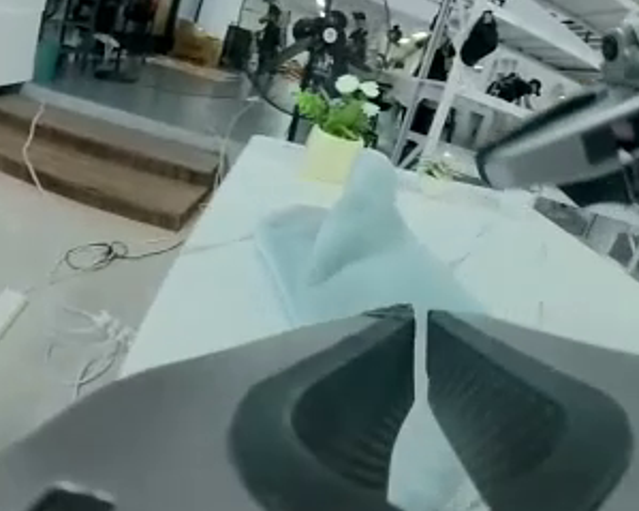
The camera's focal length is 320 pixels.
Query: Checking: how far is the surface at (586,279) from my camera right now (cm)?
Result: 41cm
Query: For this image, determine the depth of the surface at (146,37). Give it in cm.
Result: 387cm
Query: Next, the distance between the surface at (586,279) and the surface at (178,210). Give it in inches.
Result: 65in
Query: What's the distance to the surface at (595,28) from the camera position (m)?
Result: 1.34m
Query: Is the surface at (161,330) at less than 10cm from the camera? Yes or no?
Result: no
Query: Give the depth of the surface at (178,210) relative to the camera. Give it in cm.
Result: 160cm
